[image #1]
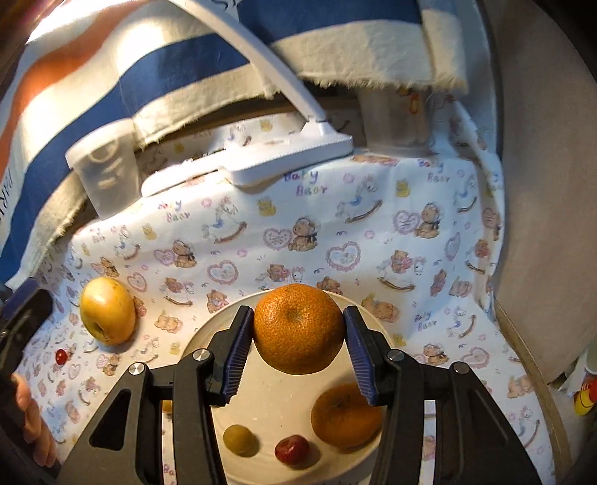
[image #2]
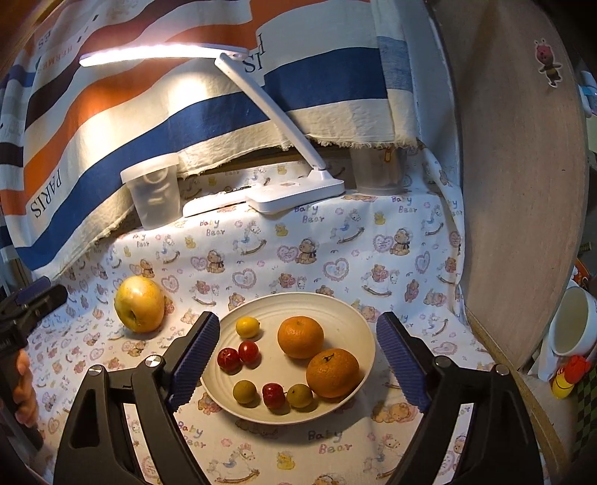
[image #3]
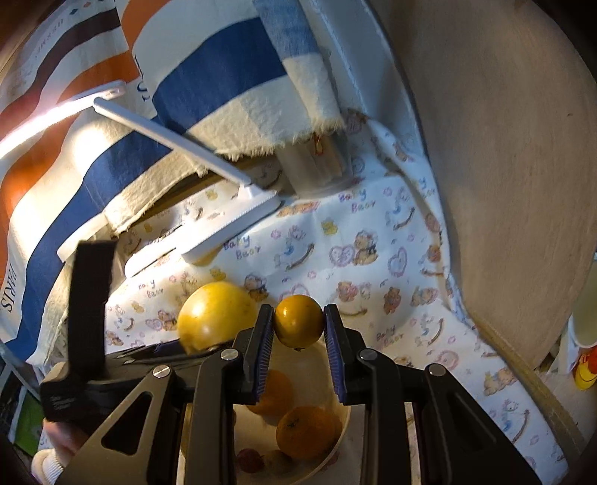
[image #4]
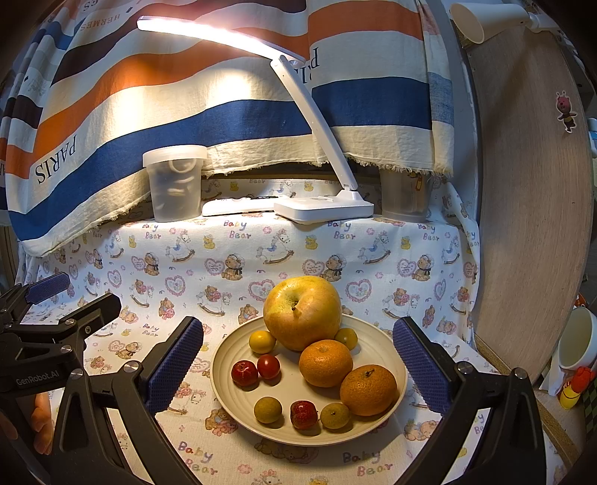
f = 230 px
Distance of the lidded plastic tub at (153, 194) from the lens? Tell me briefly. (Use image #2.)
Maybe 28.9 cm.
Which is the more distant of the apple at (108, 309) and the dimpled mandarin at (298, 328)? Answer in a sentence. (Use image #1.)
The apple is further.
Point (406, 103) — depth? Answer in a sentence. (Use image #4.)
That's 20.2 cm.
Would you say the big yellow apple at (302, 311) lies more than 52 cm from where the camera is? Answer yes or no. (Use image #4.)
No
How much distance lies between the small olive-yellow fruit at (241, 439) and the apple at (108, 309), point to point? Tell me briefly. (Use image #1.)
Around 21.1 cm.
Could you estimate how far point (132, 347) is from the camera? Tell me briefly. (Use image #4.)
Maybe 22.6 cm.
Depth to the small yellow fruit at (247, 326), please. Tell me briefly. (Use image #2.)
26.8 cm or so.
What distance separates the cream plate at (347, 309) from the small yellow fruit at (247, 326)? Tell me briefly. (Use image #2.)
Estimated: 12.6 cm.
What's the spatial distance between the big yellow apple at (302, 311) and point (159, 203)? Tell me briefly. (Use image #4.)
Looks like 25.2 cm.
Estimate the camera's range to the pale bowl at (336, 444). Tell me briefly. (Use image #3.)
Maybe 12.7 cm.
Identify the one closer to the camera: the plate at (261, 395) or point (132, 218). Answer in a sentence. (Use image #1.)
The plate at (261, 395) is nearer the lens.
